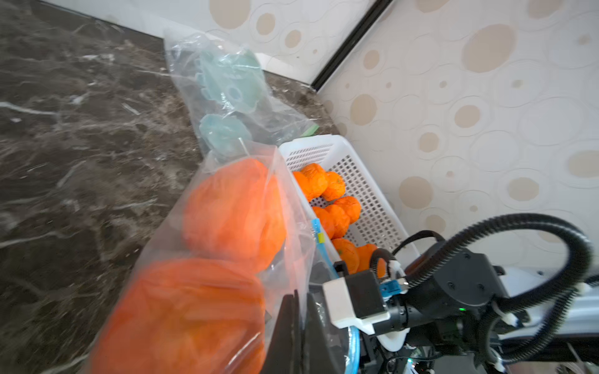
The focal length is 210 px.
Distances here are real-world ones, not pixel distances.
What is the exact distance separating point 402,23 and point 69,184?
2.945 feet

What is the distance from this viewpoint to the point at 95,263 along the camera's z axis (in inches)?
9.08

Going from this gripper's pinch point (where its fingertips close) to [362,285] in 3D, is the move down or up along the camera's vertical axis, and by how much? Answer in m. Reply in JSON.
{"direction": "down", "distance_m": 0.026}

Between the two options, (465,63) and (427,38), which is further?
(427,38)

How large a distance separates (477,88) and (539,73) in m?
0.114

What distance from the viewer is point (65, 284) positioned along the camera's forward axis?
0.691 feet

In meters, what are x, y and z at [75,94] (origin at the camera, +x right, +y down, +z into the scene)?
(-0.316, -0.123, 0.297)

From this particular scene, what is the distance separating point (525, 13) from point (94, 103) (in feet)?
3.032

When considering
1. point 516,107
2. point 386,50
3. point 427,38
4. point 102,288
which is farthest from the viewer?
point 386,50

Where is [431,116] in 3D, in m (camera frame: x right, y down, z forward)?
(0.423, -0.205, 0.657)

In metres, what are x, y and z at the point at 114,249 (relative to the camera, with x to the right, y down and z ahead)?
(-0.214, 0.070, 0.246)

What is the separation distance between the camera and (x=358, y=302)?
16.8 cm

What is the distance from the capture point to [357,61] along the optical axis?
0.788 m

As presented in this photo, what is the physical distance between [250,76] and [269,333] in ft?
1.552

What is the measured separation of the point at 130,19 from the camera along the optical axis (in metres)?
0.434

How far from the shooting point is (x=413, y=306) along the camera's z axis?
0.727 feet

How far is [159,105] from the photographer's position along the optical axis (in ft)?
1.219

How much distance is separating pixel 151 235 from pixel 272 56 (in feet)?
2.076

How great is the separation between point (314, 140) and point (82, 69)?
390mm

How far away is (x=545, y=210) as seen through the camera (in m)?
0.529

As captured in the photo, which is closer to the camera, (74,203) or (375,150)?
(74,203)

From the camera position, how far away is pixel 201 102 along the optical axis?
42.7 cm

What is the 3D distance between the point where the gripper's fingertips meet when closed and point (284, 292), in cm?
6.2

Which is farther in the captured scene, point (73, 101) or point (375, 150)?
point (375, 150)

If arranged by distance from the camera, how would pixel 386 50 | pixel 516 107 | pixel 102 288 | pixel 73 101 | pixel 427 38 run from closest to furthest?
pixel 102 288 → pixel 73 101 → pixel 516 107 → pixel 427 38 → pixel 386 50

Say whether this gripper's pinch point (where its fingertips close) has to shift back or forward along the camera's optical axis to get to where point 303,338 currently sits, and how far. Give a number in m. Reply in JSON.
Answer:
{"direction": "back", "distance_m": 0.026}

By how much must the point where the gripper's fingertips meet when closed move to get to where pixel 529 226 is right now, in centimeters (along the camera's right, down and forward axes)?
(16.2, -2.4, 5.1)
